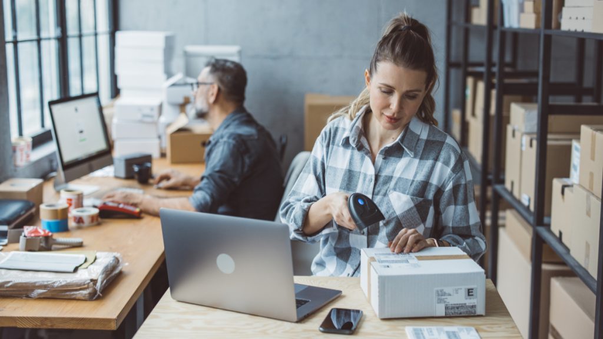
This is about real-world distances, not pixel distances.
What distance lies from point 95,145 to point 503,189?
6.76 ft

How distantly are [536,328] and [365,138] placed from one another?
4.66 ft

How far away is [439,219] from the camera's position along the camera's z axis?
2090 mm

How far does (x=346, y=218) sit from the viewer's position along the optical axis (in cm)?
186

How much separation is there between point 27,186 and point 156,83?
73.6 inches

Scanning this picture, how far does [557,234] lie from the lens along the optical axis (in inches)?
109

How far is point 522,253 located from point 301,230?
169 cm

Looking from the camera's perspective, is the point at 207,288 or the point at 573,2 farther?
the point at 573,2

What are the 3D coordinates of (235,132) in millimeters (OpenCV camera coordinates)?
(-302, -168, 3234)

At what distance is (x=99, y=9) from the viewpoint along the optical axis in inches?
205

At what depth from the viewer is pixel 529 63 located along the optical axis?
5262mm

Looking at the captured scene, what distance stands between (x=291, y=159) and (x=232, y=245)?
3.74m

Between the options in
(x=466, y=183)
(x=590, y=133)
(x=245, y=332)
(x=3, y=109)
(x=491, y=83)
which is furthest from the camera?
(x=491, y=83)

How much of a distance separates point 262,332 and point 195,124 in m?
2.79

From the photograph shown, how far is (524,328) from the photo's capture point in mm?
3277

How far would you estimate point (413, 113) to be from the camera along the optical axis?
202 cm

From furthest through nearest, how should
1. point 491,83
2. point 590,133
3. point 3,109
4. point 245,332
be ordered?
point 491,83 > point 3,109 > point 590,133 > point 245,332

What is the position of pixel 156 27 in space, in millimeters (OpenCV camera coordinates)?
(-1072, -1046, 5246)

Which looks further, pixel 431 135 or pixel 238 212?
pixel 238 212

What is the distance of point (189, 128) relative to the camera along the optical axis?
425 cm

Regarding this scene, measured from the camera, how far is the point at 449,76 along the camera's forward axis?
202 inches

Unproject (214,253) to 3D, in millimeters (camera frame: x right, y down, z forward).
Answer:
(-213, 204, 1728)

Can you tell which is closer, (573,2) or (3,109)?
(573,2)
